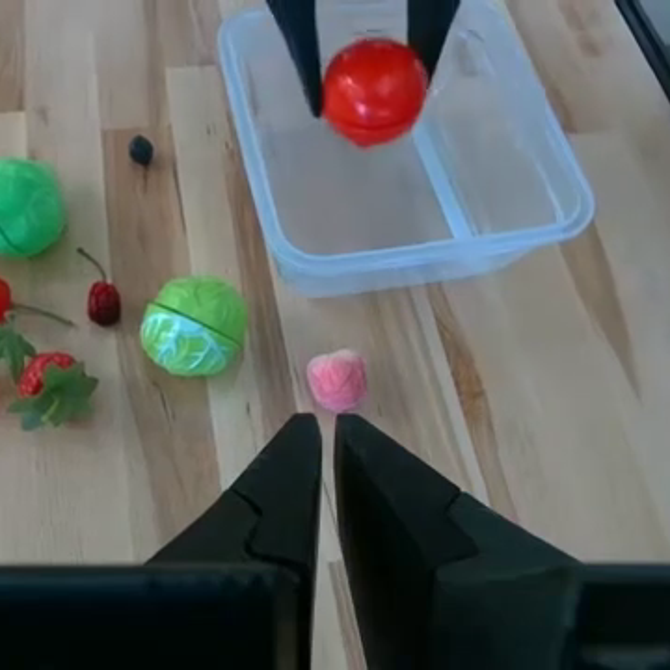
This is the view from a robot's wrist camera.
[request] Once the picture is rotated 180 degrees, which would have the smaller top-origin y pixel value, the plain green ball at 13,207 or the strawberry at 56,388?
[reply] The strawberry.
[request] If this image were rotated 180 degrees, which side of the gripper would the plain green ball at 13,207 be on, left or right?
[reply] Right.
